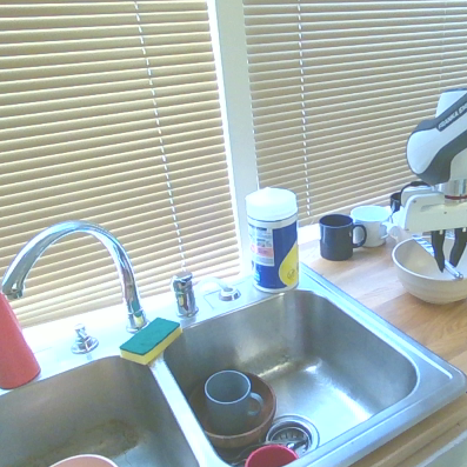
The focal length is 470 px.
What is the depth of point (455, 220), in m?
0.859
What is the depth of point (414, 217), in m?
0.846
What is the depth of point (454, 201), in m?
0.831
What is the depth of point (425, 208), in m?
0.845
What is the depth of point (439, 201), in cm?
84.0
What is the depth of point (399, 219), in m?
0.865
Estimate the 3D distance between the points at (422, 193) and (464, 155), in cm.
16.5
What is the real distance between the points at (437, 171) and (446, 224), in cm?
21.0
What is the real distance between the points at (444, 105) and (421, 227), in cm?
22.1
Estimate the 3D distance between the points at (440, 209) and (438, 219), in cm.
1.8
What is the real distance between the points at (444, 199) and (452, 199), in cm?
1.4
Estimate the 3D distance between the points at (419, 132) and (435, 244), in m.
0.270
